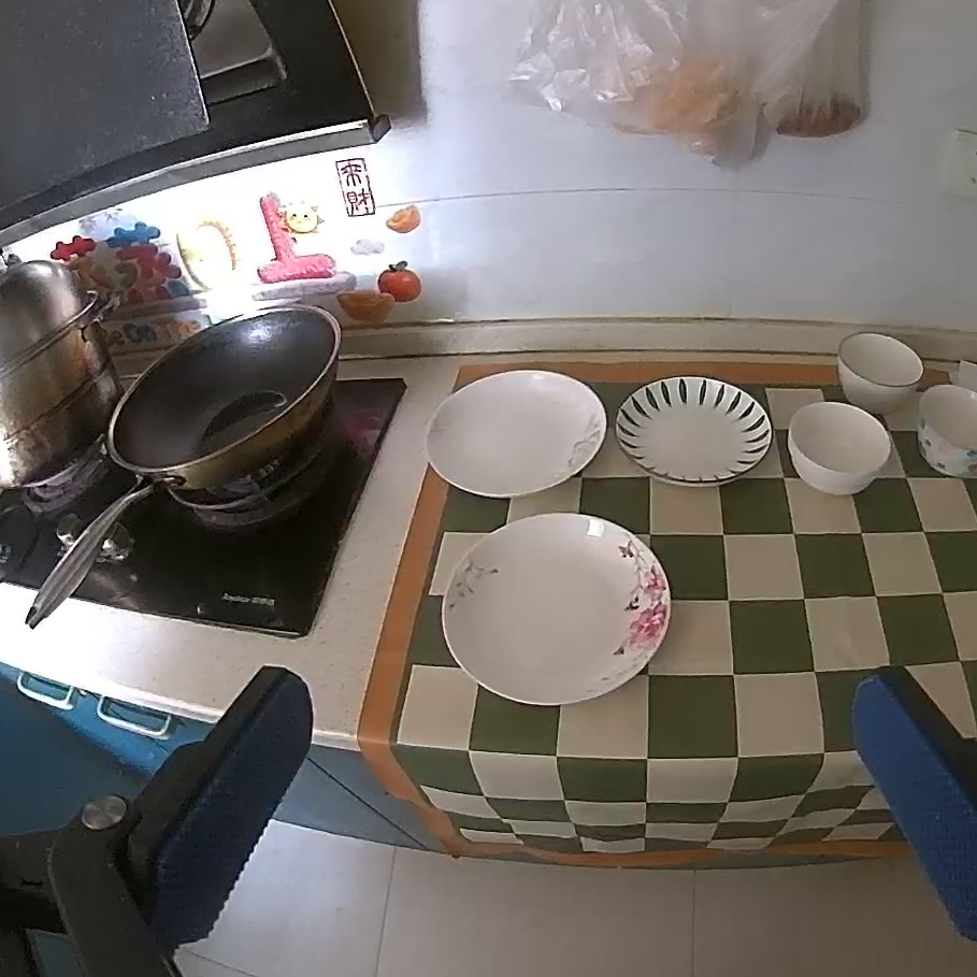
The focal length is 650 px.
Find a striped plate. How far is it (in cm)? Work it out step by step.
Location: (692, 432)
Edge pixels: (616, 430), (772, 430)
Apparent size = 772 - 616 = 156 px
Physical size ≈ 18.3 cm
Distance = focal length * physical size / apparent size = 650 * 18.3 / 156 = 76.2 cm
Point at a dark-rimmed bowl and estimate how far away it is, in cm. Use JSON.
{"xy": [878, 371], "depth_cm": 77.8}
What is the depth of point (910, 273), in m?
0.763
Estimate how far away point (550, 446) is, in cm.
76.6
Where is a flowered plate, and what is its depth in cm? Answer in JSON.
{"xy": [558, 607], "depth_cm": 60.9}
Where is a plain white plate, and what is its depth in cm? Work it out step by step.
Location: (515, 432)
Edge pixels: (426, 458), (605, 408)
Apparent size = sqrt((605 - 426)^2 + (458 - 408)^2) = 186 px
Physical size ≈ 21.5 cm
Distance = focal length * physical size / apparent size = 650 * 21.5 / 186 = 75.1 cm
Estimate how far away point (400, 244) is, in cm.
80.3
